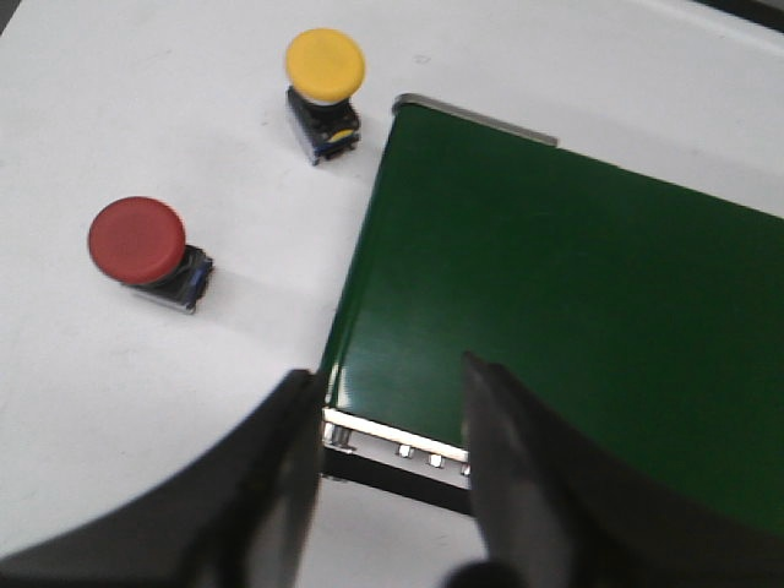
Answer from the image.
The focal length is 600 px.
Q1. I'm about to grab the yellow button at [325, 61]. How wide is it? Answer in cm. Round it.
A1. 4

Q2. Find the depth of the red button at [137, 233]. Answer in cm. Round it.
A2. 25

Q3. Estimate the distance between the camera and the yellow button at [325, 61]. Answer in cm. Round it.
A3. 29

